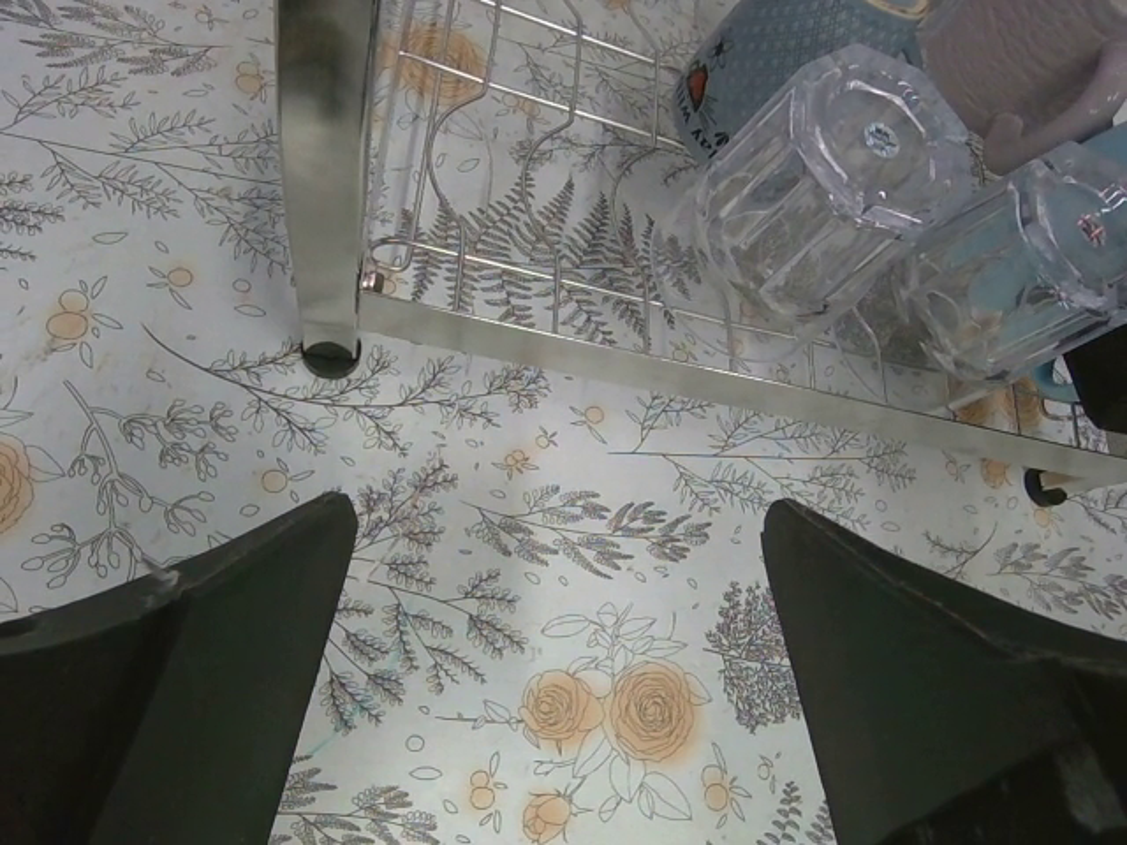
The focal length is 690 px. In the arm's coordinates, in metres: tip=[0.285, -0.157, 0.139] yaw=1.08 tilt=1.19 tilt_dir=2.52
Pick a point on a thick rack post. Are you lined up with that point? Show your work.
Thick rack post: at (330, 176)
Where the gripper would land, going straight down: (445, 571)
Error right in the picture ≈ -0.054 m
Error up in the picture ≈ 0.080 m
Picture right, in the arm's axes = (cos(yaw), sin(yaw)) = (cos(1.08), sin(1.08)) = (0.471, 0.882)
Picture up, in the arm's axes = (-sin(yaw), cos(yaw)) = (-0.882, 0.471)
Move = error right × picture right + error up × picture up = -0.054 × (0.471, 0.882) + 0.080 × (-0.882, 0.471) = (-0.096, -0.010) m
New position = tip + move = (0.285, -0.157) + (-0.096, -0.010) = (0.189, -0.167) m
Distance to move = √((-0.096)² + (-0.010)²) = 0.097 m
Lined up (within 0.02 m)? 0.097 ≥ 0.02, so no
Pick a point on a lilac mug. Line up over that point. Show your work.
Lilac mug: at (1022, 71)
Where the gripper would land, going straight down: (445, 571)
Error right in the picture ≈ 0.239 m
Error up in the picture ≈ 0.229 m
Picture right, in the arm's axes = (cos(yaw), sin(yaw)) = (cos(1.08), sin(1.08)) = (0.471, 0.882)
Picture up, in the arm's axes = (-sin(yaw), cos(yaw)) = (-0.882, 0.471)
Move = error right × picture right + error up × picture up = 0.239 × (0.471, 0.882) + 0.229 × (-0.882, 0.471) = (-0.089, 0.319) m
New position = tip + move = (0.285, -0.157) + (-0.089, 0.319) = (0.196, 0.162) m
Distance to move = √((-0.089)² + 0.319²) = 0.331 m
Lined up before moving (within 0.02 m)? 0.331 ≥ 0.02, so no
